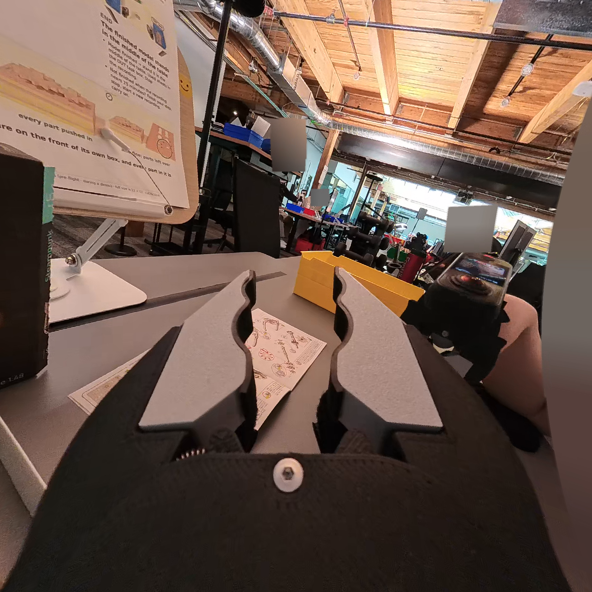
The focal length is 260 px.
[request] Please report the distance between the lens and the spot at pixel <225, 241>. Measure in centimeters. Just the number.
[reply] 312.8
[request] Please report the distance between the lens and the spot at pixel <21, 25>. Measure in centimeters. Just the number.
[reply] 20.5
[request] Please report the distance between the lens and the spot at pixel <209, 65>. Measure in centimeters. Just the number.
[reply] 475.8
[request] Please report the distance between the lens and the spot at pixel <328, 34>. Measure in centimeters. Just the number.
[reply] 410.7
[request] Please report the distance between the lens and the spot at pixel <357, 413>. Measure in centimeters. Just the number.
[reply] 6.8
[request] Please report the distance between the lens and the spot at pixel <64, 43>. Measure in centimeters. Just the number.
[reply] 23.1
